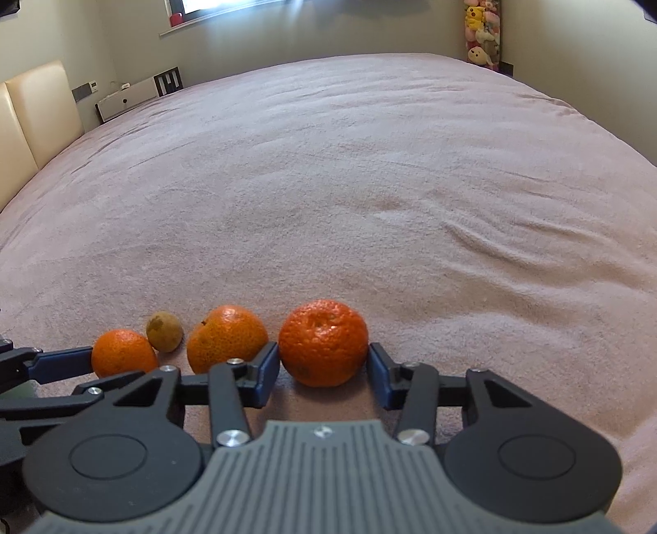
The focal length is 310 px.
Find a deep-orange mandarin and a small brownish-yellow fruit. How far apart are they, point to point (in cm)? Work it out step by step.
Deep-orange mandarin: at (324, 341), depth ≈ 12.9 cm
Small brownish-yellow fruit: at (164, 330), depth ≈ 18.2 cm
Offset across the image ≈ 10.6 cm
Depth offset = 18.2 - 12.9 = 5.3 cm
Total distance = √(offset across the image² + depth offset²) = √(10.6² + 5.3²) = 11.9 cm
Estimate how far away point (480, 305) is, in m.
0.178
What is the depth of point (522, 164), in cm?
29.6
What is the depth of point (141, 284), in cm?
24.0
